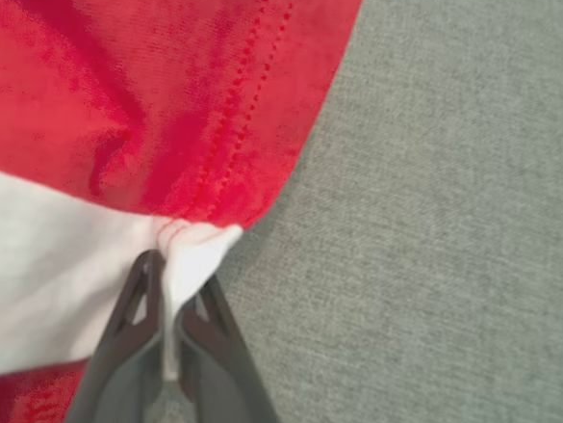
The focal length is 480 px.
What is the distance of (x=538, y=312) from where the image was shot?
0.126 meters

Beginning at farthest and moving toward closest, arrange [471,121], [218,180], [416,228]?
[471,121], [416,228], [218,180]

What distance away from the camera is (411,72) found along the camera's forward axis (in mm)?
156

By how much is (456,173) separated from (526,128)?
3.0 centimetres

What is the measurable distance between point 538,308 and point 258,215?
68 millimetres

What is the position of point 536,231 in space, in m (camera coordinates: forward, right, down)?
(0.137, 0.062, 0.005)

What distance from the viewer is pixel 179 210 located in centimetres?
10.4

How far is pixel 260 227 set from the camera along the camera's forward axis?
0.388ft

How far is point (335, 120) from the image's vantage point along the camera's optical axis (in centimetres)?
13.9

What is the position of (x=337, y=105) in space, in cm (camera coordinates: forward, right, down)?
(14.2, 1.5, -3.0)

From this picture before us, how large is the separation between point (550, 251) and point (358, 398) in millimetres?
64

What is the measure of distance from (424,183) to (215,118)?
6.0 centimetres

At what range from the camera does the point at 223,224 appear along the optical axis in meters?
0.106

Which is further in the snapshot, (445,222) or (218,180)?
(445,222)

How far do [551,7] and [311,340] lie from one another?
153 millimetres

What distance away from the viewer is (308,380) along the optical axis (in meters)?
0.104

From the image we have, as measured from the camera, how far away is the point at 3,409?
0.269ft

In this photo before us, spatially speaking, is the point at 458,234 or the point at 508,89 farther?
the point at 508,89

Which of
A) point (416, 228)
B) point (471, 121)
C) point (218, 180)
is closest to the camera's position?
point (218, 180)

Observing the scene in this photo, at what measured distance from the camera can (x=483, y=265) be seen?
12.8cm

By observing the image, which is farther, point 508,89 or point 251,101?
point 508,89

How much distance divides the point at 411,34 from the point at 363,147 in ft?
0.168

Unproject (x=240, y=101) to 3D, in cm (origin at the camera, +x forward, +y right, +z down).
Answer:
(10.8, -0.9, -2.5)
